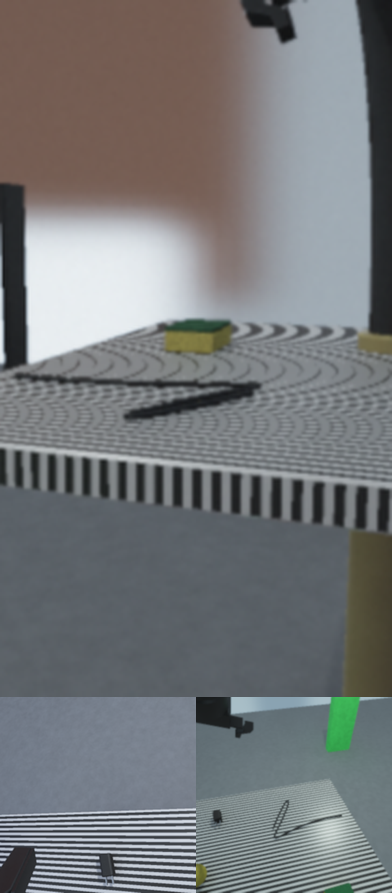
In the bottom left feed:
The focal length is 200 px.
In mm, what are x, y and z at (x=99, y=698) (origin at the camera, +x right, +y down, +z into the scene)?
(18, -877, 1818)

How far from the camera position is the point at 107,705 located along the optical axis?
1.753 metres

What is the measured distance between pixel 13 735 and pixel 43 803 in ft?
2.893

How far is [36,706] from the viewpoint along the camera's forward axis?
2071 mm

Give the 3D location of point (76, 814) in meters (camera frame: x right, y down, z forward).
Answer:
(-0.048, 0.045, 0.464)

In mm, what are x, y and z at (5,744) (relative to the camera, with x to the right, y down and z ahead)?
(-914, -499, 2015)

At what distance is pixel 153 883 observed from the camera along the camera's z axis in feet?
1.181

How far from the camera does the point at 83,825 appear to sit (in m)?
0.449

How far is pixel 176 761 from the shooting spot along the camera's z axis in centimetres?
135.8

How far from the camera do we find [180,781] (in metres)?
1.299

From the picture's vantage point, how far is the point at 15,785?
5.822 ft

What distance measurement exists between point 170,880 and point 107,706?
167.9cm

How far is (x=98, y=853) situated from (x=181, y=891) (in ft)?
0.551

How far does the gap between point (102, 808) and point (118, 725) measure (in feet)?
2.363

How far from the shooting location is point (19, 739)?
1.975 m

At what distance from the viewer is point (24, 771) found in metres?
1.800
